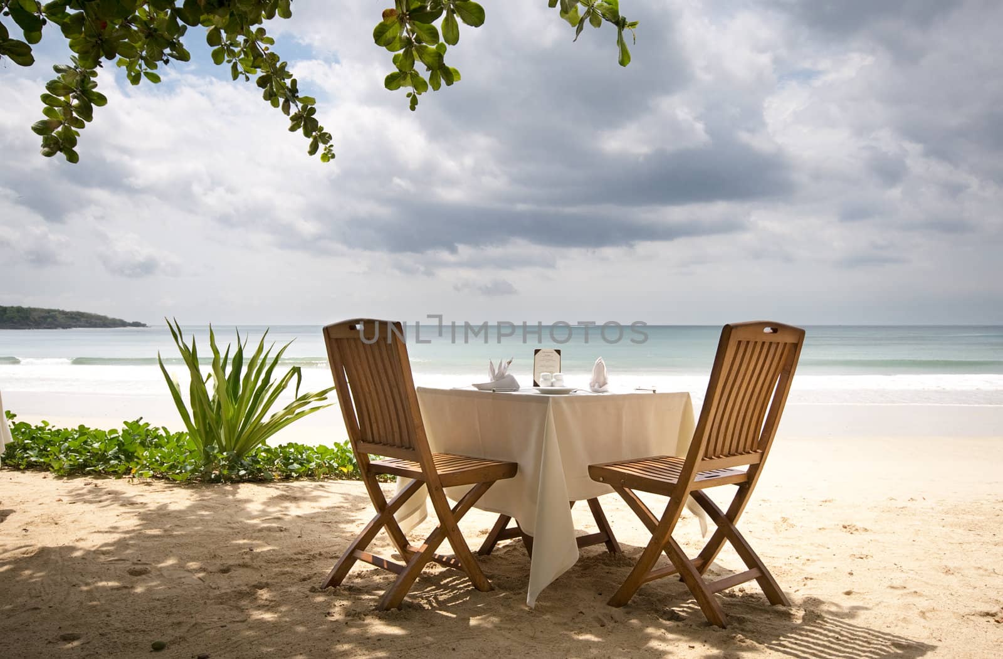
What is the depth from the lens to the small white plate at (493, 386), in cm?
292.2
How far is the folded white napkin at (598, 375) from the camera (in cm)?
304.1
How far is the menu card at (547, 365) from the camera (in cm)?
331.2
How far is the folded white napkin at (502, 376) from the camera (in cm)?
296.9
